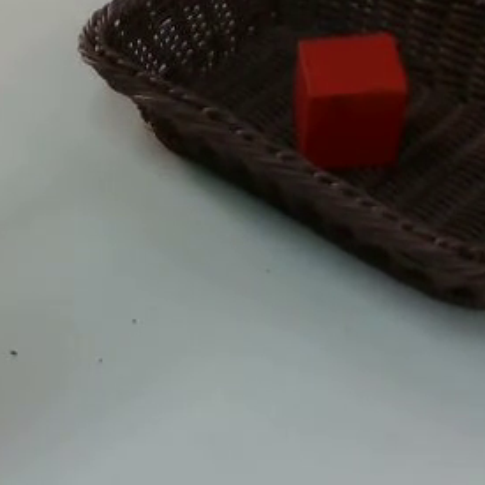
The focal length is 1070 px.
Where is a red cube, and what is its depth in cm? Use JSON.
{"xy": [351, 82], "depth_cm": 55.1}
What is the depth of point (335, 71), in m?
0.557
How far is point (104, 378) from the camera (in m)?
0.516
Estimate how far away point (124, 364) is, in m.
0.521
